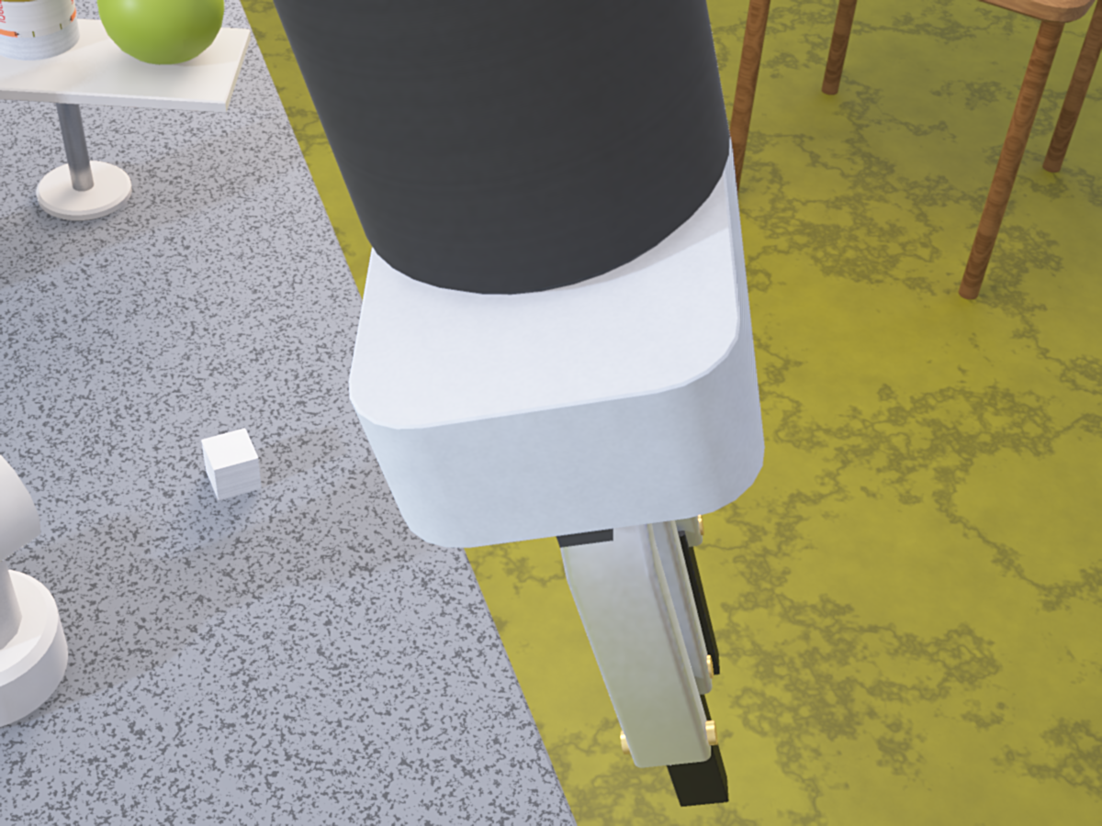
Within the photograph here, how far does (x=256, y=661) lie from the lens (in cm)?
70.7

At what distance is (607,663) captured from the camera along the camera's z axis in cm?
25.9

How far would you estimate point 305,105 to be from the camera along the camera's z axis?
2390 millimetres

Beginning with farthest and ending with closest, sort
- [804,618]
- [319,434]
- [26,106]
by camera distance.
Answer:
[804,618] > [26,106] > [319,434]

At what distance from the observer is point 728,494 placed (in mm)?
214

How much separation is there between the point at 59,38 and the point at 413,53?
30.10 inches

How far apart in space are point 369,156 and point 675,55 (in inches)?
1.72

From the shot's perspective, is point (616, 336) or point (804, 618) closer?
point (616, 336)

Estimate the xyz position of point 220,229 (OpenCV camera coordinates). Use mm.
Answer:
(-206, -114, 943)

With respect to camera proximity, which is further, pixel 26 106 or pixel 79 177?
pixel 26 106

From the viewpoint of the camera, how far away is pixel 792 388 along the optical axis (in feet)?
6.456

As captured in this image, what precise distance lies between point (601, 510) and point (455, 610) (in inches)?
20.84

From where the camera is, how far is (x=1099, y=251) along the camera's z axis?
2221mm

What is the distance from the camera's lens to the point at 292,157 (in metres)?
1.003

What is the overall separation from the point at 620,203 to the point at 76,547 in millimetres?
604

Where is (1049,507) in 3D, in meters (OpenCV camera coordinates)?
(0.606, 0.114, 1.837)

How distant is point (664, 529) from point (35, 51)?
731 mm

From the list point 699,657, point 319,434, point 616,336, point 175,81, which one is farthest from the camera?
point 175,81

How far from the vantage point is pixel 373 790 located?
26.01 inches

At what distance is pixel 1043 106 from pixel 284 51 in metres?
1.261

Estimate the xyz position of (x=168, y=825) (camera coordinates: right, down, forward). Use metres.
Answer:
(-0.163, 0.176, 0.643)

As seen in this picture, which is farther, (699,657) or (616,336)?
(699,657)

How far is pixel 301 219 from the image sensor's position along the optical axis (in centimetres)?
95.5
